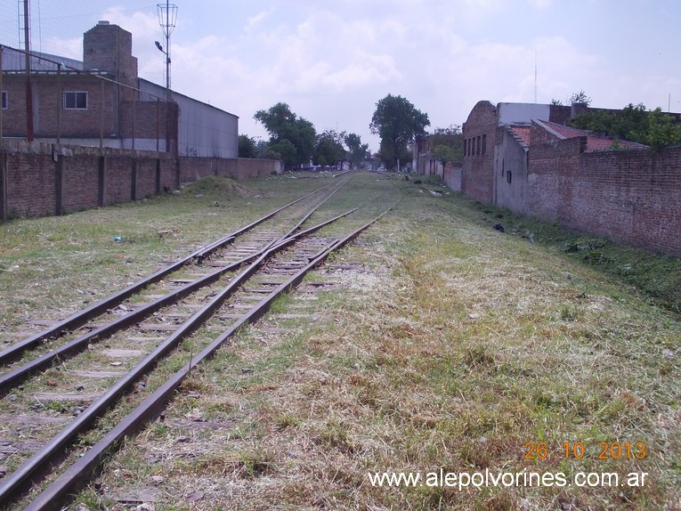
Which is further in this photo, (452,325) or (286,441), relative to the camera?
(452,325)

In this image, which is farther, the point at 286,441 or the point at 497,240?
the point at 497,240

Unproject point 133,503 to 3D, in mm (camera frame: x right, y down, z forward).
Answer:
(-1250, 1500, 3677)

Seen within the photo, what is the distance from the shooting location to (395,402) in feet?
16.8

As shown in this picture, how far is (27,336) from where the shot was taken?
694 centimetres

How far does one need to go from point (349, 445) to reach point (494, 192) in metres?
28.5

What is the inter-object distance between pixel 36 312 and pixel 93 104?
32.9m

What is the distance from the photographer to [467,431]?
15.2 feet

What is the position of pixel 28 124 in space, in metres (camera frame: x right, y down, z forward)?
(-9.70, -4.08, 18.87)

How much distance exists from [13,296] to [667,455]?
822cm

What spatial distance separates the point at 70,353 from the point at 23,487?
110 inches

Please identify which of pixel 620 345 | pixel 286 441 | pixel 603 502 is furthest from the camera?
pixel 620 345

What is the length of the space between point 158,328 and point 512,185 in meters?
23.1

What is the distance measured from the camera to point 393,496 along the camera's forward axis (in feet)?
12.3

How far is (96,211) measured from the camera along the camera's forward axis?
21.2m

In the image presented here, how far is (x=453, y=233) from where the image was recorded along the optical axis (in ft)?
57.6

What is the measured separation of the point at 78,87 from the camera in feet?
122

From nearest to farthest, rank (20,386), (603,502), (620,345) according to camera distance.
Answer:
(603,502), (20,386), (620,345)

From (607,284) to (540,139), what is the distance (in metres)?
12.9

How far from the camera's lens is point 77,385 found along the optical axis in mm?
5584

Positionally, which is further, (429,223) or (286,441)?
(429,223)

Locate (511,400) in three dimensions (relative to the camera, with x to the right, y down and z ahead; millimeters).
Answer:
(1460, 1236, 5192)

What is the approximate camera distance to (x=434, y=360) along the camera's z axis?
617 centimetres
